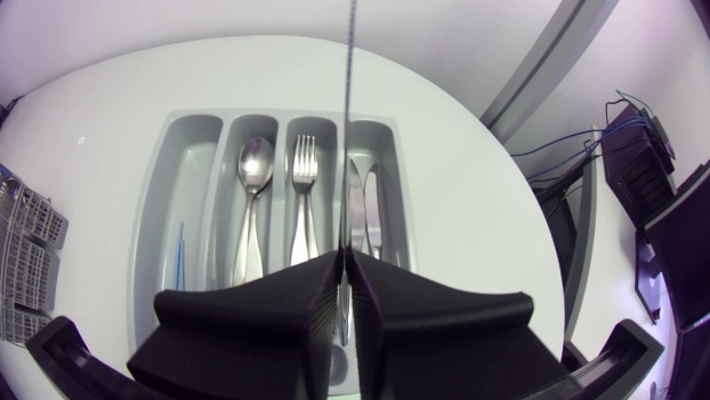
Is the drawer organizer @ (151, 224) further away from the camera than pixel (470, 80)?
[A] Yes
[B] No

B

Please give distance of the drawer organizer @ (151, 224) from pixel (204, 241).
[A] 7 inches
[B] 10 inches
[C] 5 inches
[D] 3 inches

D

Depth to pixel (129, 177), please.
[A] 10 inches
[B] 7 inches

A

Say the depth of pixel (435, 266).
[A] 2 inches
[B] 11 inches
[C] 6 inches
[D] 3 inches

B

